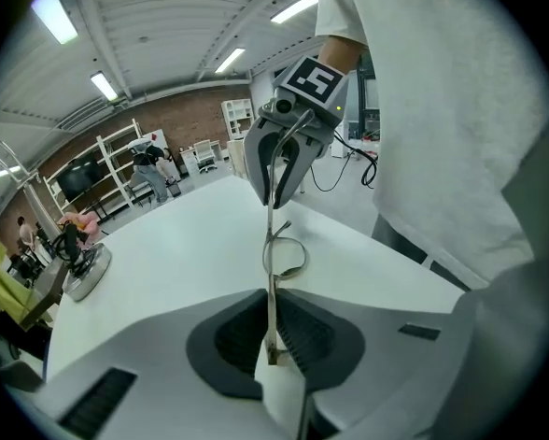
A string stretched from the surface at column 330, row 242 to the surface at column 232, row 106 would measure 5.39 m.
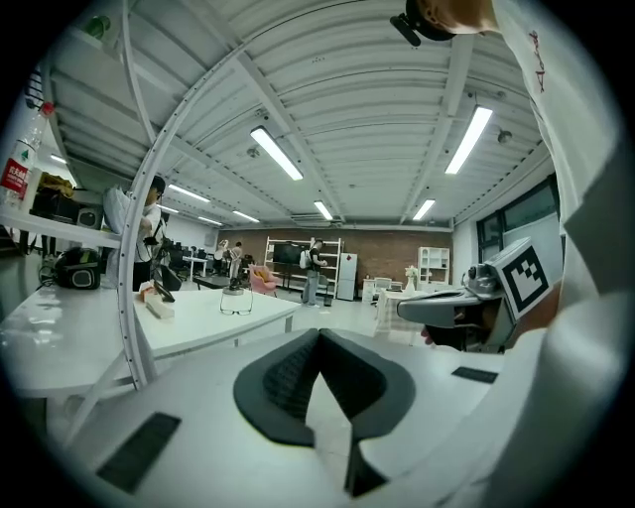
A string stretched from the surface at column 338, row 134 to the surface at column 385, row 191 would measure 1.96 m.
